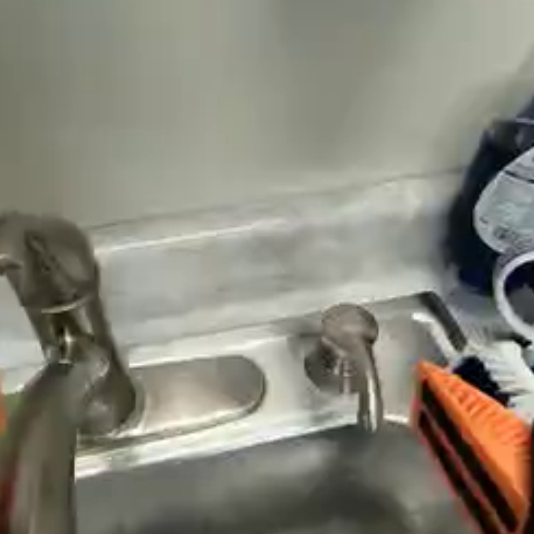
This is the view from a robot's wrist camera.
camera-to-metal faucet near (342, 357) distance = 41.7 cm
